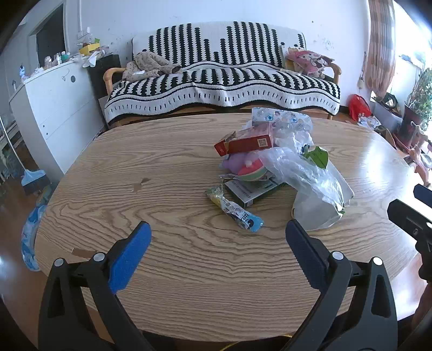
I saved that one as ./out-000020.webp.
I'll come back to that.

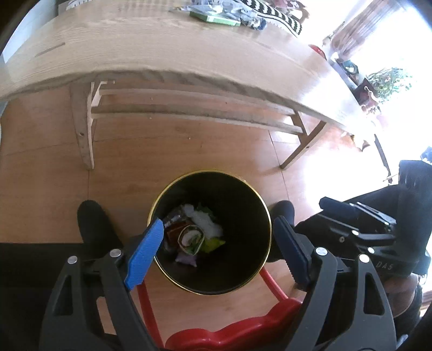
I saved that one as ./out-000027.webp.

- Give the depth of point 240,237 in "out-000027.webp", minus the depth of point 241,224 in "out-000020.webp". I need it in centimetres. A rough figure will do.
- 19 cm.
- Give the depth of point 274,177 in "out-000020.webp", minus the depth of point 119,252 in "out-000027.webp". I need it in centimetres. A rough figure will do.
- 21 cm.
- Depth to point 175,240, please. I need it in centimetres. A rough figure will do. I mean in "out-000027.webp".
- 42 cm.
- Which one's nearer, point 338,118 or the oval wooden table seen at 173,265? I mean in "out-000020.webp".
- The oval wooden table seen at 173,265.
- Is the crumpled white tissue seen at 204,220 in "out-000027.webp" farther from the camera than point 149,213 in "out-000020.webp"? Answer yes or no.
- Yes.
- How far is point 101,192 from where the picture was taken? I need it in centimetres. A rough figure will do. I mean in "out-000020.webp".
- 28 cm.
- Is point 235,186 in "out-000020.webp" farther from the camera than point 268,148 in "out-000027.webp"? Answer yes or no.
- No.
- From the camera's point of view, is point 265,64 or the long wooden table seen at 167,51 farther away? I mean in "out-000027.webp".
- Point 265,64.
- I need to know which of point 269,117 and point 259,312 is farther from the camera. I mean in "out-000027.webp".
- Point 269,117.
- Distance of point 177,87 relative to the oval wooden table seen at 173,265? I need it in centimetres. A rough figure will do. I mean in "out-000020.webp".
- 91 cm.
